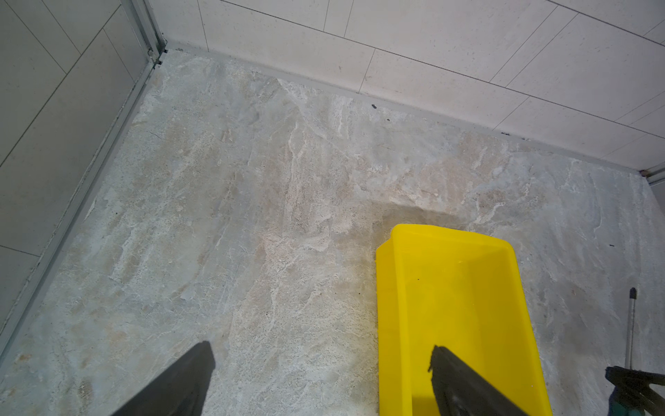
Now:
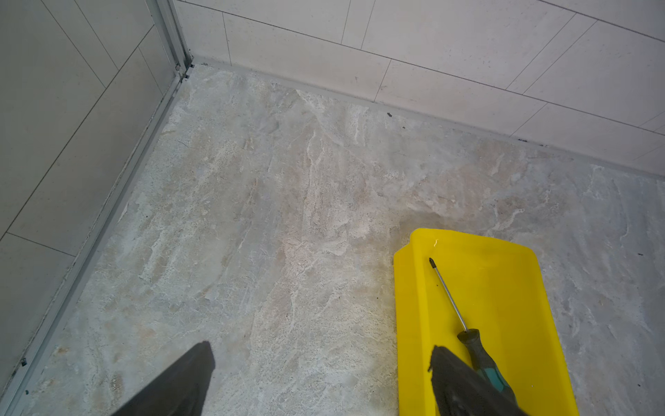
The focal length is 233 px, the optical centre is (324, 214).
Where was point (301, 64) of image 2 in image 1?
[283, 51]
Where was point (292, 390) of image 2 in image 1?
[272, 388]
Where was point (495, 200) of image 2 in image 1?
[477, 194]
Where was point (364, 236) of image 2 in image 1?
[346, 231]
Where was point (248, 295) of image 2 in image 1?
[226, 293]
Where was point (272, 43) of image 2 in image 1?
[251, 29]
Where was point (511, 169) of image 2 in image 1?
[493, 163]
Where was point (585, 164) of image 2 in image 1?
[563, 158]
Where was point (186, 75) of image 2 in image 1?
[159, 61]
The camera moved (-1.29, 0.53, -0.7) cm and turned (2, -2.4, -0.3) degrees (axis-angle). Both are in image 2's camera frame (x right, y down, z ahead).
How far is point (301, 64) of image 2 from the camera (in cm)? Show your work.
Same point in image 1: (283, 51)
Lens distortion: small, but non-square pixels can throw off triangulation
Depth ~ 45.3 cm
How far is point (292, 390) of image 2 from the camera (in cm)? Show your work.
Same point in image 1: (272, 388)
Lens distortion: small, but non-square pixels can throw off triangulation
Depth ~ 26.7 cm
